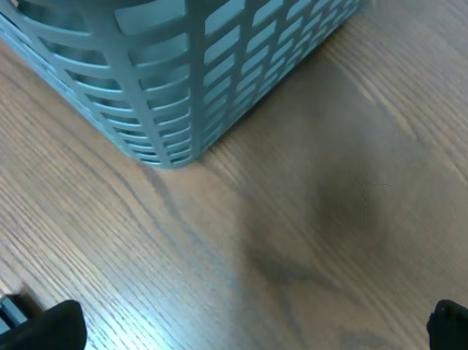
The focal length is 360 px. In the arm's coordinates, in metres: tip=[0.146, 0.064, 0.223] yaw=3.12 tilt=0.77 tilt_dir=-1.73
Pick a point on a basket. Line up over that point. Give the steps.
Basket: at (160, 66)
Spot straight below the gripper: (217, 313)
Error right in the picture ≈ -0.039 m
Error up in the picture ≈ 0.113 m
Picture right, in the arm's axes = (cos(yaw), sin(yaw)) = (cos(3.12), sin(3.12)) = (-1.000, 0.022)
Picture up, in the arm's axes = (-sin(yaw), cos(yaw)) = (-0.022, -1.000)
Move = error right × picture right + error up × picture up = -0.039 × (-1.000, 0.022) + 0.113 × (-0.022, -1.000) = (0.037, -0.114) m
Goal = tip + move = (0.146, 0.064) + (0.037, -0.114) = (0.183, -0.050) m
Length of the move = √(0.037² + (-0.114)²) = 0.120 m
Already lined up (within 0.02 m)? 0.120 ≥ 0.02, so no
